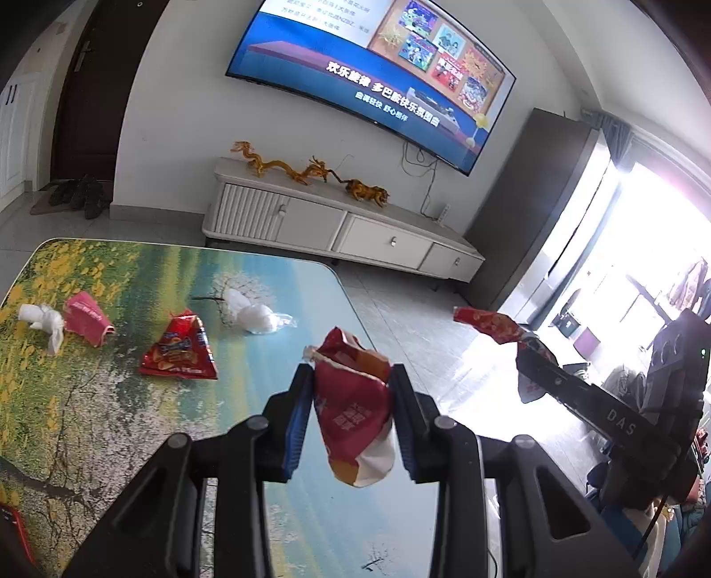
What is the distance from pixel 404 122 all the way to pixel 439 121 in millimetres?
236

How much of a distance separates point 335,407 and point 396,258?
59.32 inches

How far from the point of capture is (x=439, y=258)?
1675mm

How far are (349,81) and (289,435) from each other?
1.398m

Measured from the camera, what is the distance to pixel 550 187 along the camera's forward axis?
1391mm

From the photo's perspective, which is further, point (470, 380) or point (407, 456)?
point (470, 380)

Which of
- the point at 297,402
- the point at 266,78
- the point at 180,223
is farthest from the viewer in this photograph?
the point at 180,223

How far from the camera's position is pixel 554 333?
2677 mm

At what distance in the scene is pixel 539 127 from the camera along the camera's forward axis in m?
1.384

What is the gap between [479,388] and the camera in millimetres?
1223

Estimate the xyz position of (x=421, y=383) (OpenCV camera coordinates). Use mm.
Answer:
(292, 352, 1084)

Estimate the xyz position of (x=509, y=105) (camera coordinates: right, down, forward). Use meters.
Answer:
(1.143, -1.405, 1.346)

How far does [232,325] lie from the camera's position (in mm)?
316

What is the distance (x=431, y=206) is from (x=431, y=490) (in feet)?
5.924

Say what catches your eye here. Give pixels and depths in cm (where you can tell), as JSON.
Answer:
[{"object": "crumpled white tissue", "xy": [41, 320]}, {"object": "table", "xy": [111, 422]}, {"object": "clear plastic bag", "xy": [257, 316]}, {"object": "crumpled red-and-orange snack wrapper", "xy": [356, 414], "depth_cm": 10.0}, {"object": "red chip bag", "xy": [180, 349], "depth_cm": 23.4}, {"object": "pink carton", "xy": [86, 317]}]

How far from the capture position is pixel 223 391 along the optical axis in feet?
0.800

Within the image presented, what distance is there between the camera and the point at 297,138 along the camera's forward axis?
1.154 metres

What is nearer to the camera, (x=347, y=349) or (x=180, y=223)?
(x=347, y=349)
